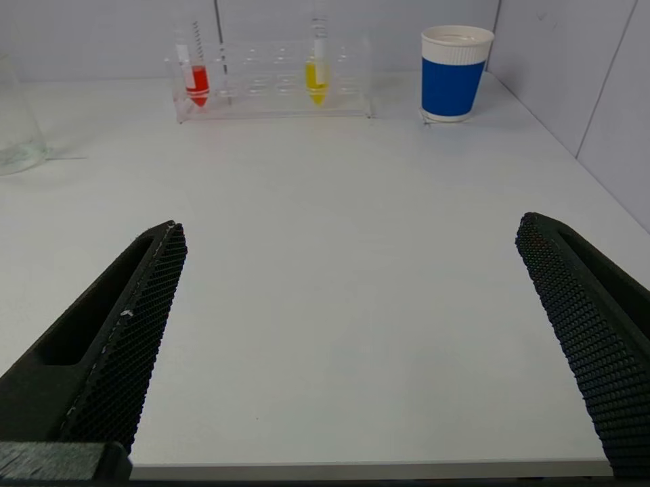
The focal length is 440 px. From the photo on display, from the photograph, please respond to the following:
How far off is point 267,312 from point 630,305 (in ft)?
0.725

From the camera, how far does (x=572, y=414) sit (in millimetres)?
225

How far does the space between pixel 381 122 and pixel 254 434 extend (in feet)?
1.318

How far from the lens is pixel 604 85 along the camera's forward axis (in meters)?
0.401

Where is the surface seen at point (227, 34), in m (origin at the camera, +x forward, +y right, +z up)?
(0.642, -0.143, 0.304)

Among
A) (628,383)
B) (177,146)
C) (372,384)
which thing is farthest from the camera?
(177,146)

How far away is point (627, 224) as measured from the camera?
35.8 centimetres

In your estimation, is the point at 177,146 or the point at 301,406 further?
the point at 177,146

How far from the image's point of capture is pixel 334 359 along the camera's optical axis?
25.5 cm

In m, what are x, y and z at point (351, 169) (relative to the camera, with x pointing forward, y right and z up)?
(0.434, 0.026, 0.072)

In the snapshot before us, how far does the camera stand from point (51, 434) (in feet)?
0.208

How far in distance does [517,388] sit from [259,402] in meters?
0.139

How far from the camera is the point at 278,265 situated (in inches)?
12.69

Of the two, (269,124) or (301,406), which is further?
(269,124)

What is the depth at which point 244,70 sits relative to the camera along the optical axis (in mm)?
660

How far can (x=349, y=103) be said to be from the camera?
1.794ft

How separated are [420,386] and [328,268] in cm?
11.0

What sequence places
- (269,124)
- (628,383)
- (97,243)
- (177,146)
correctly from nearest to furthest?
1. (628,383)
2. (97,243)
3. (177,146)
4. (269,124)

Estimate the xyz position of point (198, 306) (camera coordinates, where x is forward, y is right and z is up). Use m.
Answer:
(0.291, -0.084, -0.042)

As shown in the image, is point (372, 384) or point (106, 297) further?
point (372, 384)

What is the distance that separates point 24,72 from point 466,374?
30.09 inches

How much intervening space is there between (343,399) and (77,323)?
6.85 inches

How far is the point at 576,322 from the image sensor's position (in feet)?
0.313
